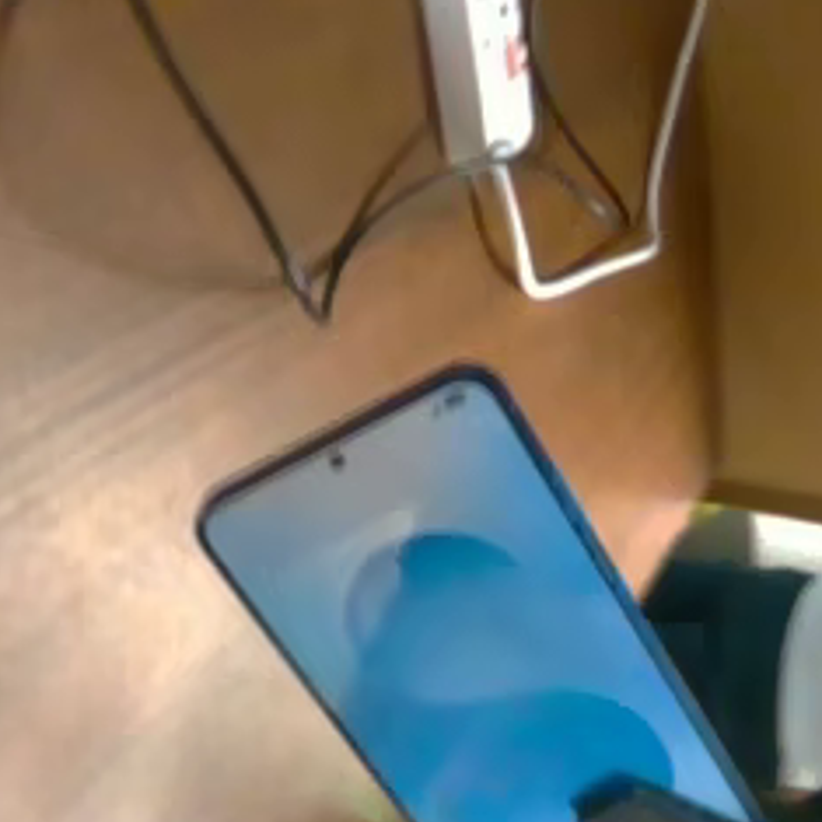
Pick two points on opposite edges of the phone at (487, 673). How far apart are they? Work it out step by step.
Physical span ~ 7.4 cm
Endpoints: (358, 752), (625, 590)
Span in pixels = sqrt((625 - 358)**2 + (752 - 590)**2) = 312 px
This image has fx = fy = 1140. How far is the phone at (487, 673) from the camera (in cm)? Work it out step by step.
Distance = focal length * physical span / span in pixels = 1140 * 7.4 / 312 = 27.0 cm
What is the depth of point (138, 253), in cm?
40.3
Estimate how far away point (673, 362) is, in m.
0.89
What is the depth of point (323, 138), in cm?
48.8
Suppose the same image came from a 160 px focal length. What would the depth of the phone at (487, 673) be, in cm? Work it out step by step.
Distance = focal length * physical span / span in pixels = 160 * 7.4 / 312 = 3.8 cm
